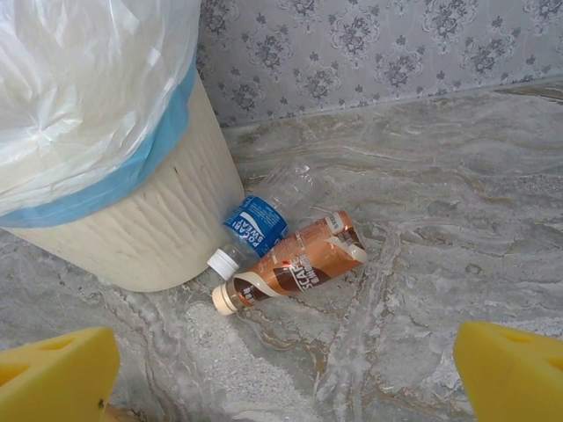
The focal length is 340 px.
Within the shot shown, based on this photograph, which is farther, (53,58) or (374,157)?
(374,157)

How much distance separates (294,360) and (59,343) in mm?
283

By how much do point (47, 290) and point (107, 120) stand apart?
1.165 feet

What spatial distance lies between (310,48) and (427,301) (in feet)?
1.155

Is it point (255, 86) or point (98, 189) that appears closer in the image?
point (98, 189)

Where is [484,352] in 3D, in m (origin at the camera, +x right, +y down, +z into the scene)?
(0.048, 0.034, 0.081)

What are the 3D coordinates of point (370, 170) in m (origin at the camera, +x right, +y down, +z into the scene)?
(0.113, -0.052, 0.441)

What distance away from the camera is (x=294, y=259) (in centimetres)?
33.3

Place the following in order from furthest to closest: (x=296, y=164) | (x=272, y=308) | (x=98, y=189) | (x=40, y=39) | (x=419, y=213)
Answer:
(x=296, y=164), (x=419, y=213), (x=272, y=308), (x=98, y=189), (x=40, y=39)

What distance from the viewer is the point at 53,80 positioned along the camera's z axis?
17.9cm

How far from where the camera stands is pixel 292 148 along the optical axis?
49.7 cm

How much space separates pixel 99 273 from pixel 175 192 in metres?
0.146

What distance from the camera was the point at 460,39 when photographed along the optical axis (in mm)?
445

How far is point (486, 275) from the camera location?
33.6 centimetres

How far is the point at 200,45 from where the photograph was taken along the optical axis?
46.6 centimetres

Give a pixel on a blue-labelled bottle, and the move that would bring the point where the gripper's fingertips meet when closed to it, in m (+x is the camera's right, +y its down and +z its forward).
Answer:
[254,224], offset (-0.030, -0.022, 0.267)

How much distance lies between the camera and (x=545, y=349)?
0.072 metres

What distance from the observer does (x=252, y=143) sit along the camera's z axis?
1.710ft

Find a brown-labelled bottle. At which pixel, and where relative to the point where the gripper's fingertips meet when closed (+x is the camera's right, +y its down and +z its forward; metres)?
(295, 263), offset (0.011, 0.015, 0.239)
